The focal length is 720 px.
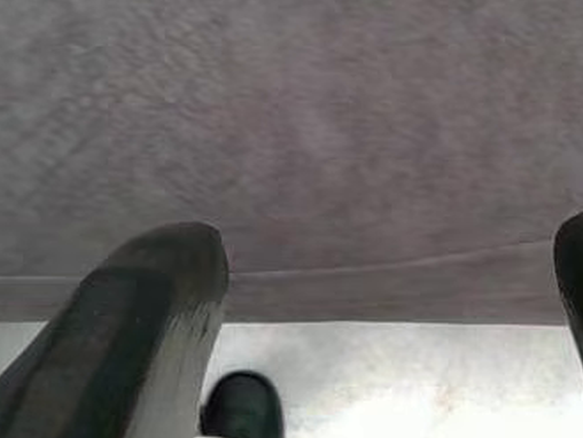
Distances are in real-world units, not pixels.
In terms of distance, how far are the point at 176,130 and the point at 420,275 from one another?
0.112 m

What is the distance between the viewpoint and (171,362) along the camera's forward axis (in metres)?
0.074

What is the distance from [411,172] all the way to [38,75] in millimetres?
122

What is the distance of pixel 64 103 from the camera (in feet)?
0.735

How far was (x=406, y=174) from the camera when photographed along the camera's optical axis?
9.36 inches

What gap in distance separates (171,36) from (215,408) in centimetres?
46.9

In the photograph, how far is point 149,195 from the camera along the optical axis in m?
0.243

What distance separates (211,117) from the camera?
0.225 metres

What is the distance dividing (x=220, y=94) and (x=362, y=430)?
47.4cm

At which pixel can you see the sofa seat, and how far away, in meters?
[302, 31], 0.214 meters

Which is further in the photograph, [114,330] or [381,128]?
[381,128]

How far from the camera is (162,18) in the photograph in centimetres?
21.3

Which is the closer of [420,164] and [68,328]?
[68,328]

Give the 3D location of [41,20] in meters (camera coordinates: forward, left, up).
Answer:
(0.215, 0.075, 0.060)

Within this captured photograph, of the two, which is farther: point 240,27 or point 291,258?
point 291,258

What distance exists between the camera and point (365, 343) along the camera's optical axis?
0.635 m

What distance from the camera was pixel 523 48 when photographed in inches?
8.52

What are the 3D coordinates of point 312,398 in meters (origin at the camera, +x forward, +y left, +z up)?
(0.634, -0.020, -0.155)
